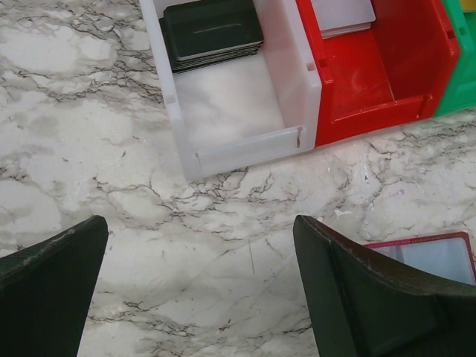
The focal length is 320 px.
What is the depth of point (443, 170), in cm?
33.0
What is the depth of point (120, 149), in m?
0.310
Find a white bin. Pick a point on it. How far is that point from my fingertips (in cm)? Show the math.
Where the fingertips would meet: pixel (201, 223), depth ~ 14.9 cm
White bin: pixel (241, 103), depth ~ 32.0 cm
Ahead = object depth - fingertip depth = 32.0 - 14.9 = 17.1 cm
Right of the fingertips ~ 3.1 cm
Down from the fingertips ~ -9.7 cm
Distance = sqrt(ahead**2 + right**2 + down**2) = sqrt(17.1**2 + 3.1**2 + (-9.7)**2) = 19.9 cm
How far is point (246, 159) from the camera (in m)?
0.286
